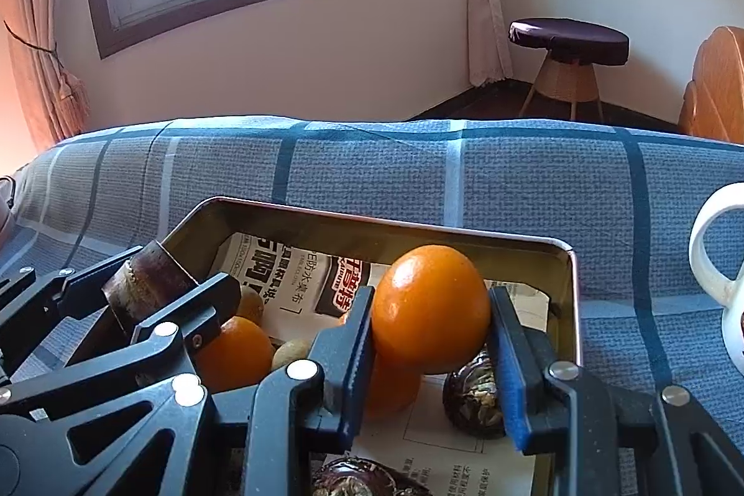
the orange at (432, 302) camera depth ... 9.4 centimetres.
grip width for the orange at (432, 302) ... 3.2 centimetres.
